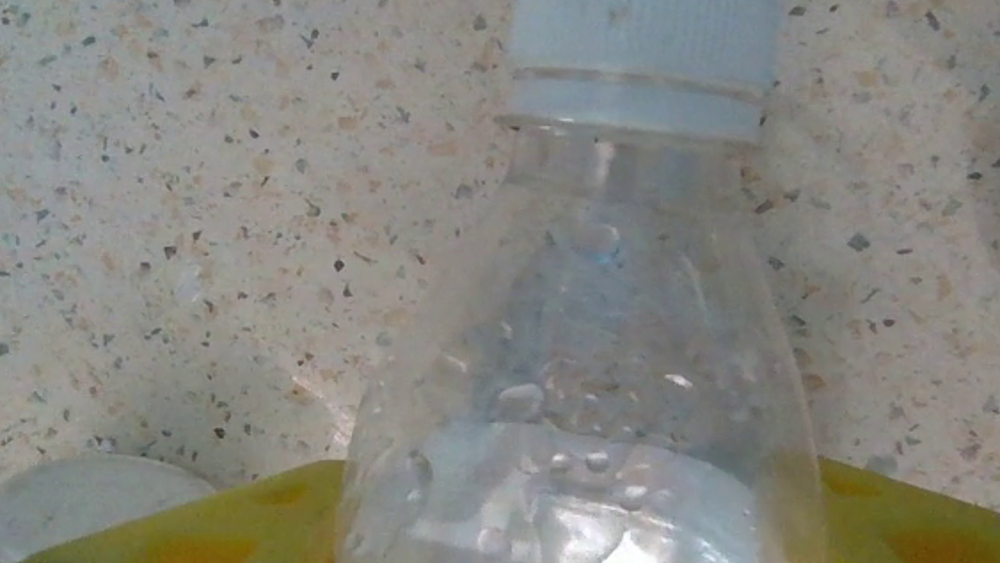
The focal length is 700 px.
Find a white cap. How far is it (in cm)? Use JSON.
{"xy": [629, 39], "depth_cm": 7.5}
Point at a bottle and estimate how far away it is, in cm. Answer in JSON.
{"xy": [583, 464], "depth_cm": 6.5}
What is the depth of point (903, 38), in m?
0.109
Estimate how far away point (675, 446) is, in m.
0.066
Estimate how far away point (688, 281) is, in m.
0.074
